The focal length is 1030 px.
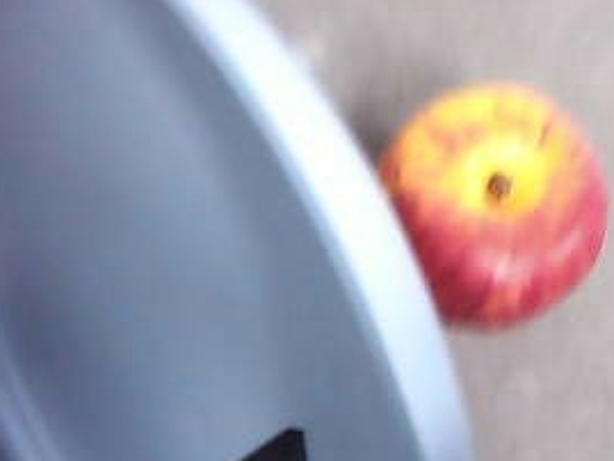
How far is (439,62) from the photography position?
0.382 meters

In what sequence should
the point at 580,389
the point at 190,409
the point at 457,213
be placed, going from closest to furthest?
the point at 190,409 → the point at 457,213 → the point at 580,389

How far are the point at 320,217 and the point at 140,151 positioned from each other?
0.238 feet

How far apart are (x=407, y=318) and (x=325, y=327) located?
4.4 cm

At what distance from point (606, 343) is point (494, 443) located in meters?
0.059

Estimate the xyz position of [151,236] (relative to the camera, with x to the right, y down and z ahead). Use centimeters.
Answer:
(-2.9, 0.1, 20.4)

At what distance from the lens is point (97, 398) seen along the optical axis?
0.786 ft

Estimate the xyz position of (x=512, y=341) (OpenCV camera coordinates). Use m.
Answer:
(0.071, 0.039, 0.353)

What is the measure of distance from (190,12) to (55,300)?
0.116 meters

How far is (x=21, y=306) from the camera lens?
24.6cm

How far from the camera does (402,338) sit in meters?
0.132

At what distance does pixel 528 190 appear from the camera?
0.933 feet

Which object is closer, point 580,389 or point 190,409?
point 190,409

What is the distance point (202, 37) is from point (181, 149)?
0.183 ft

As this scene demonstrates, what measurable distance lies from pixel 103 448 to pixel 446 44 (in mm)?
209

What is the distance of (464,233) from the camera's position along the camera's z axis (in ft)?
0.922

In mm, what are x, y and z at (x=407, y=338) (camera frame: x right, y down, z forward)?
(13, 14, 132)

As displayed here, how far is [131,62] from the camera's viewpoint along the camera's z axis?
0.188 m

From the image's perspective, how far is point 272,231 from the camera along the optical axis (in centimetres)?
18.0

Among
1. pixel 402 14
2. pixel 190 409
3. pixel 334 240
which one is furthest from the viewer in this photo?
pixel 402 14

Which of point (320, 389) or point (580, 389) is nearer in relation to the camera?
point (320, 389)

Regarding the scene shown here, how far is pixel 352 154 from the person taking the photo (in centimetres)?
14.4

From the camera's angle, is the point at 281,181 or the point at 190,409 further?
the point at 190,409
